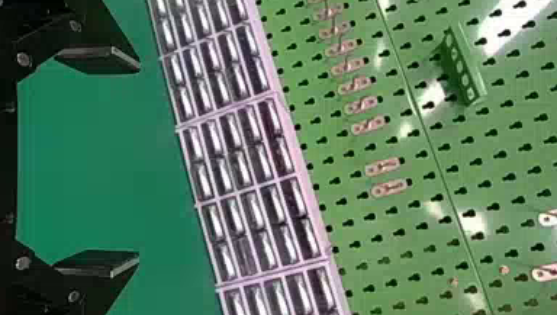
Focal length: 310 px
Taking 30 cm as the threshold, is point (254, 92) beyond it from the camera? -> yes
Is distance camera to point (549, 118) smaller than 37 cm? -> no
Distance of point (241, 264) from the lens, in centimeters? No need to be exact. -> 60 cm
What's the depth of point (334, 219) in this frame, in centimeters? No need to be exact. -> 72 cm
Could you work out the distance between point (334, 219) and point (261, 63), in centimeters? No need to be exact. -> 38 cm
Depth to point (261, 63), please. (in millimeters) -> 627 mm
